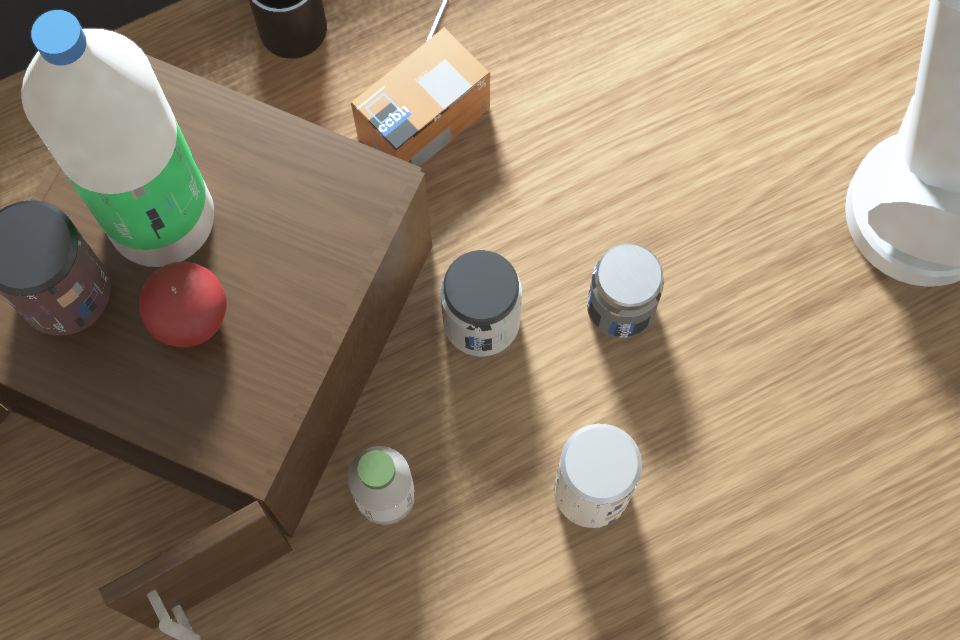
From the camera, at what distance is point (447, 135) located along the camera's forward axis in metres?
1.421

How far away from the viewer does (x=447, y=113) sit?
54.23 inches

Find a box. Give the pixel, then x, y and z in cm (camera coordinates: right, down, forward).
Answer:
(423, 101), at (-5.1, -19.6, 136.8)

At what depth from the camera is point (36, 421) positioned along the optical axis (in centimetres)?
135.3

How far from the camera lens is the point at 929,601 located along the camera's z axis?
4.295ft

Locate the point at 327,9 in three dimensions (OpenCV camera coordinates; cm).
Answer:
(-14.9, -30.3, 148.3)

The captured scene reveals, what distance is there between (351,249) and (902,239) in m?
0.491

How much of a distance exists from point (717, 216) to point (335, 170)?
15.02 inches

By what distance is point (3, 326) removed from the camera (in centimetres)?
120.5

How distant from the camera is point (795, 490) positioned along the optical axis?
1.339m

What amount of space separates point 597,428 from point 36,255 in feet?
1.497

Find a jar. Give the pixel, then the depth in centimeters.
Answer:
(625, 291), 129.5 centimeters

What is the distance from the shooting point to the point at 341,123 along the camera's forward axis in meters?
1.446

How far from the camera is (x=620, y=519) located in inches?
52.43

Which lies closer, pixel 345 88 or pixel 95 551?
pixel 95 551

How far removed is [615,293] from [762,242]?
0.191 meters

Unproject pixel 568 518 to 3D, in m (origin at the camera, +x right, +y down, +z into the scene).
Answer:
(0.077, 0.173, 1.325)

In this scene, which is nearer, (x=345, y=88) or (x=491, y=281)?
(x=491, y=281)

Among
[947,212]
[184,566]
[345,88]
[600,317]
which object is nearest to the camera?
[184,566]
